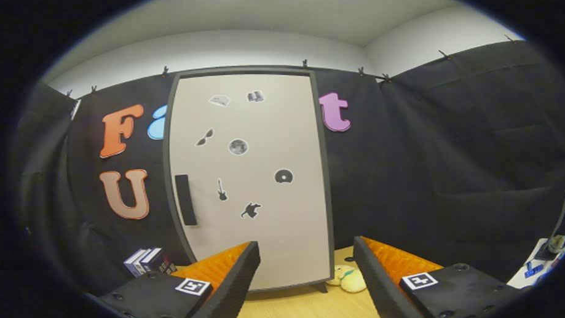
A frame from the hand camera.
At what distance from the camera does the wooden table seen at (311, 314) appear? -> I'd say 489 millimeters.
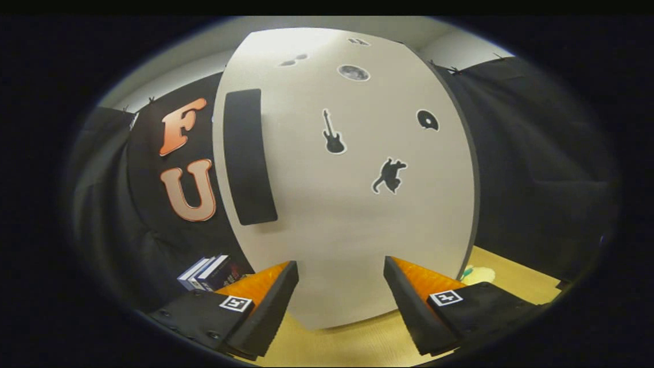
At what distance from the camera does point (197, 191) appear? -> I'd say 722 millimeters.
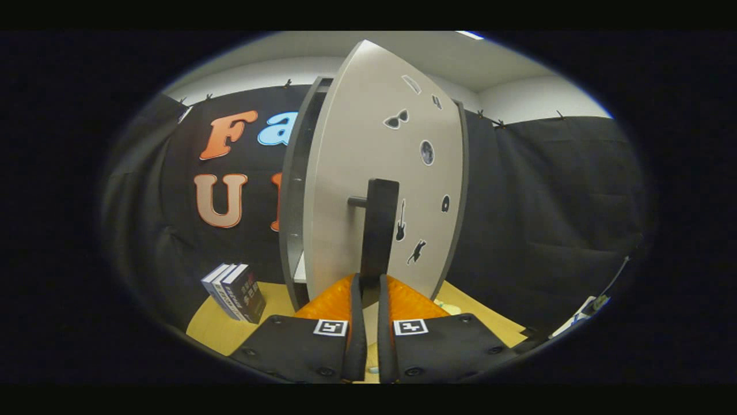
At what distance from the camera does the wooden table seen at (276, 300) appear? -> I'd say 689 millimeters.
